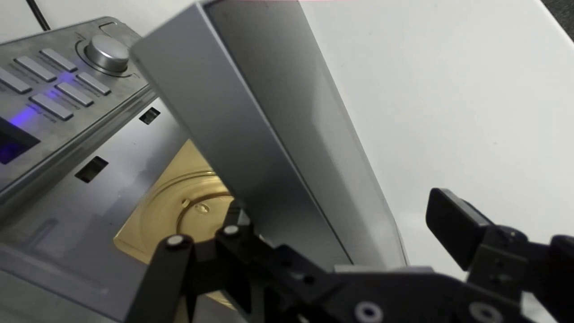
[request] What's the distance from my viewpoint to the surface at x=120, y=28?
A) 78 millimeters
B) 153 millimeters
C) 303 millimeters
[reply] C
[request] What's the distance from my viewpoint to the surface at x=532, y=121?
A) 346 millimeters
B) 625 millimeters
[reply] A
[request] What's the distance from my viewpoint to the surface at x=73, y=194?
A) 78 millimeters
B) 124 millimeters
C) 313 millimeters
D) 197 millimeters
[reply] D
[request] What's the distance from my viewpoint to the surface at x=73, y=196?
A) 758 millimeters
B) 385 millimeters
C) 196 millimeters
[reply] C
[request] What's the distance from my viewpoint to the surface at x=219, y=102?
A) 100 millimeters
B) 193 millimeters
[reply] A
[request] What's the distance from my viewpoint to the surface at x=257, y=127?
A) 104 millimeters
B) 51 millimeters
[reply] A
